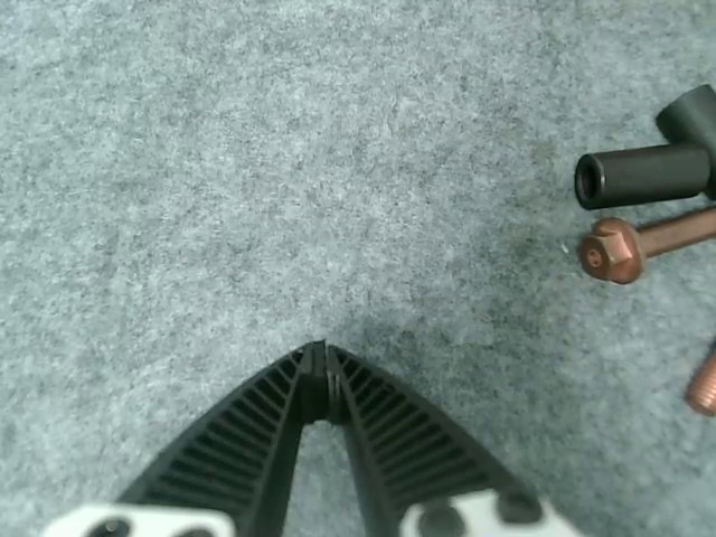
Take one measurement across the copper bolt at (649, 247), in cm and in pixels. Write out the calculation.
Actual span ≈ 3.6 cm
Edges: (579, 254), (695, 243)
Span in pixels = √((695 - 579)² + (254 - 243)²) = 117 px
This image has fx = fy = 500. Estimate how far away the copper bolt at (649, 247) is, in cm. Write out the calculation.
Distance from the camera = focal length · actual span / span in pixels = 500 · 3.6 / 117 = 15.4 cm
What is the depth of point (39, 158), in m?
0.177
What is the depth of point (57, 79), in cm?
18.5
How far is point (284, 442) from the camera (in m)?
0.097
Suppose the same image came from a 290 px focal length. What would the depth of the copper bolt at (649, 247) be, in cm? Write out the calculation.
Distance from the camera = focal length · actual span / span in pixels = 290 · 3.6 / 117 = 8.9 cm
